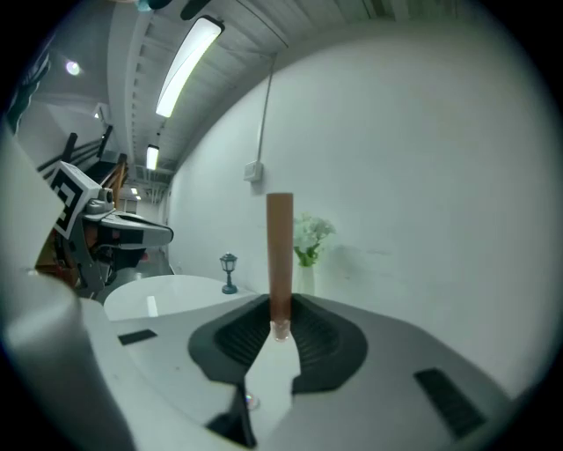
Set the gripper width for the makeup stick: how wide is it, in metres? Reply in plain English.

It measures about 0.017 metres.

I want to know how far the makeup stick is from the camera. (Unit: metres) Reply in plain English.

Its depth is about 0.087 metres.

